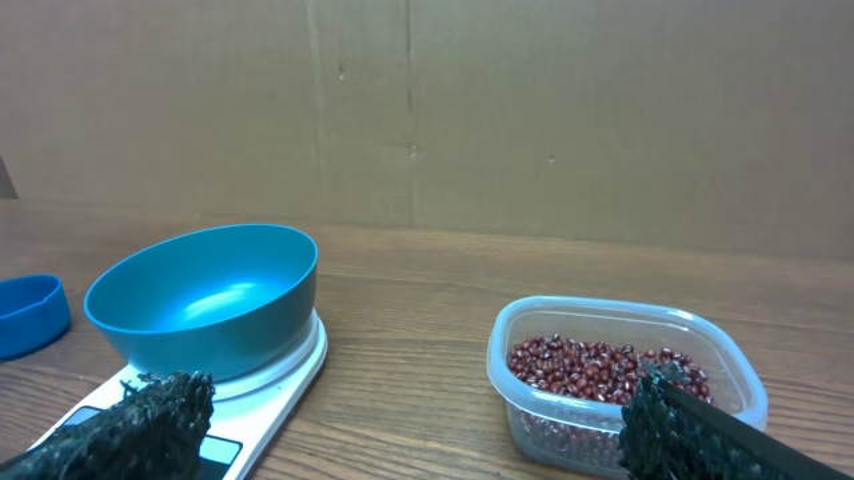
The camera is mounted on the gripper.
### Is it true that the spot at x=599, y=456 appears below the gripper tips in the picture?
yes

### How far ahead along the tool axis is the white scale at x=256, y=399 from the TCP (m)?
0.17 meters

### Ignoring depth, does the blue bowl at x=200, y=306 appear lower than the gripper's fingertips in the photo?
no

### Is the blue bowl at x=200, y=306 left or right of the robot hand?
left

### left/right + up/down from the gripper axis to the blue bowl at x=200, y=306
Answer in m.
left by 0.21 meters; down by 0.15 meters

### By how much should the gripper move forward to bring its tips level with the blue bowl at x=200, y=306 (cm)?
26 centimeters

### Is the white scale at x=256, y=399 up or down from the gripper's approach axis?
down

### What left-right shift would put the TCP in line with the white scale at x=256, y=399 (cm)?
left by 12 centimeters

